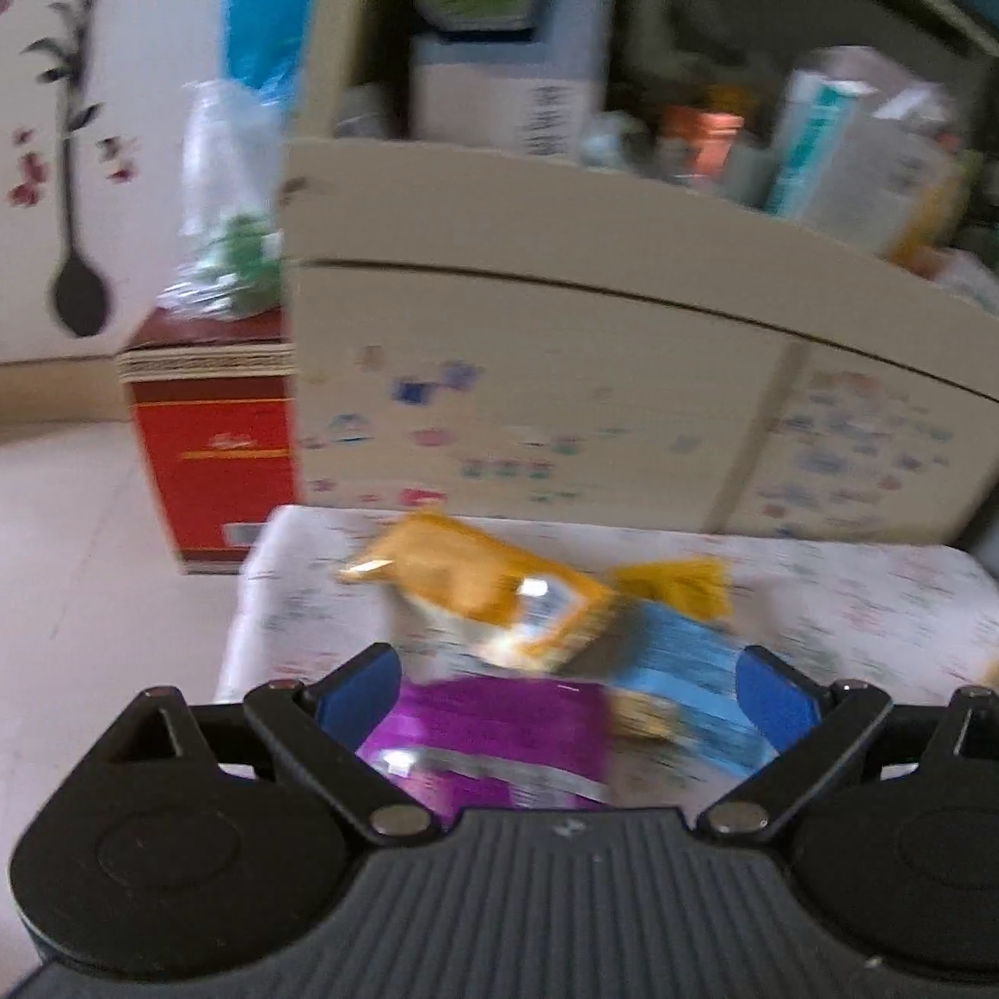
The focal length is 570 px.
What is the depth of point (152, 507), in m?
0.624
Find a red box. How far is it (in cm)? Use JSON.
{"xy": [206, 383], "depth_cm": 42.3}
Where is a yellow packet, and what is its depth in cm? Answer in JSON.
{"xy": [518, 609], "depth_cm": 24.9}
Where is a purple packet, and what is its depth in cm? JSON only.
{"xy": [470, 740], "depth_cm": 19.7}
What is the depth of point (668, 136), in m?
0.246
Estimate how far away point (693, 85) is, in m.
0.258
